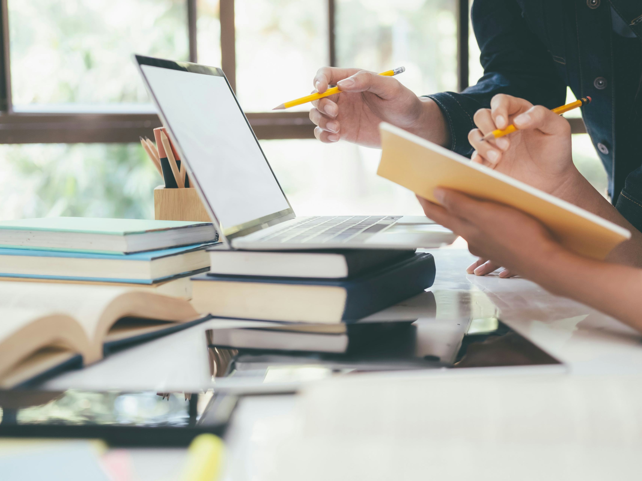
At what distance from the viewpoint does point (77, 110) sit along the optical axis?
8.53 feet

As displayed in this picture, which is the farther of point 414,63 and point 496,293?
point 414,63

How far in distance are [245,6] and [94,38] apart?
0.82 m

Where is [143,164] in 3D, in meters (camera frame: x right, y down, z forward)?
(-1.00, -0.43, 2.84)

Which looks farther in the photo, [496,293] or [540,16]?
[540,16]

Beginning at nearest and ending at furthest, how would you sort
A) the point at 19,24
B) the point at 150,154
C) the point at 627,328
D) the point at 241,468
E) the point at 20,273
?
the point at 241,468, the point at 627,328, the point at 20,273, the point at 150,154, the point at 19,24

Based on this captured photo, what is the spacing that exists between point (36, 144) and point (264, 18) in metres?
1.34

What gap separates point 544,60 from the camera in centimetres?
105

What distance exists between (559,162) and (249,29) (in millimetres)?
2333

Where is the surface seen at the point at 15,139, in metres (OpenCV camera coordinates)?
(-1.46, -0.48, 2.41)

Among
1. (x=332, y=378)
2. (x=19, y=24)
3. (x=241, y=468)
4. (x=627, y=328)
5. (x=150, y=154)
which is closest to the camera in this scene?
(x=241, y=468)

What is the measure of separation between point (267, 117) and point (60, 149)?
3.81 feet

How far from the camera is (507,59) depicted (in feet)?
3.45

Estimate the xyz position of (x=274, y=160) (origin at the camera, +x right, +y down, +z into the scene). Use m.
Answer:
(-0.27, -0.46, 2.92)

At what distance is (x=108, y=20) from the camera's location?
2.66 metres

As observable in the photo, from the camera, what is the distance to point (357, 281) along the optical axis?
0.46 m

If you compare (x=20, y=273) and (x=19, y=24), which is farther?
(x=19, y=24)

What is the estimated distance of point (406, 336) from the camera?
0.42 metres

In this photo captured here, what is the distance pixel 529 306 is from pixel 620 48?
0.57 metres

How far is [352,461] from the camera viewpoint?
27 cm

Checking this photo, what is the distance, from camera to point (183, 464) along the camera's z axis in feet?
0.88

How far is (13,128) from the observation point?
7.88 ft

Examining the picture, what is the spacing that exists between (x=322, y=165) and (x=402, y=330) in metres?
2.62
